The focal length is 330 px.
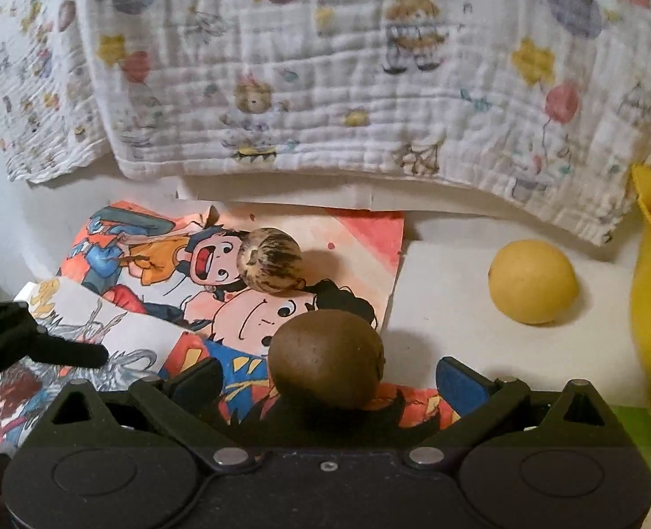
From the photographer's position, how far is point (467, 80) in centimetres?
16.9

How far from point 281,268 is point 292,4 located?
18.7cm

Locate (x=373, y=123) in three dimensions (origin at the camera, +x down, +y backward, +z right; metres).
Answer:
(-0.096, -0.212, 0.033)

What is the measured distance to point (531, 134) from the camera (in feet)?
0.560

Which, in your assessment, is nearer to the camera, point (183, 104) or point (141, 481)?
point (141, 481)

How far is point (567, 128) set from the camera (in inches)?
6.13

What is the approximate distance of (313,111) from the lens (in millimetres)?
219

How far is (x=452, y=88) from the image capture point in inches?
6.94

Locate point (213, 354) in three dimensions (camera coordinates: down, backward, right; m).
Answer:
(0.061, -0.215, -0.078)

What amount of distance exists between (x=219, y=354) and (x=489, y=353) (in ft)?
0.587

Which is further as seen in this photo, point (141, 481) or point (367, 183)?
point (367, 183)

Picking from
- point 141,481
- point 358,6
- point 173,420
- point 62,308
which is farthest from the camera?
point 62,308

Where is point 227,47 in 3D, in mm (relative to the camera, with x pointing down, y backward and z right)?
(-160, -200, -72)

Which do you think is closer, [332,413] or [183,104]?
[332,413]

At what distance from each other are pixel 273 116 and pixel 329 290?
13.9 cm

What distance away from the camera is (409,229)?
28.0 centimetres

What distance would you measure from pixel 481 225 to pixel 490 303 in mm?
71

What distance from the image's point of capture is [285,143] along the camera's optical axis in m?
0.240

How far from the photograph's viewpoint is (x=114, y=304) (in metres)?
0.269

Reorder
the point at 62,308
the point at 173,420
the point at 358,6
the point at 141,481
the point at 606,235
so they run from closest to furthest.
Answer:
the point at 141,481
the point at 173,420
the point at 358,6
the point at 606,235
the point at 62,308

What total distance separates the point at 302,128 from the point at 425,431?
0.697 feet

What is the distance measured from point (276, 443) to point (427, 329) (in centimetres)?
12.0

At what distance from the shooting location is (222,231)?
1.067 ft
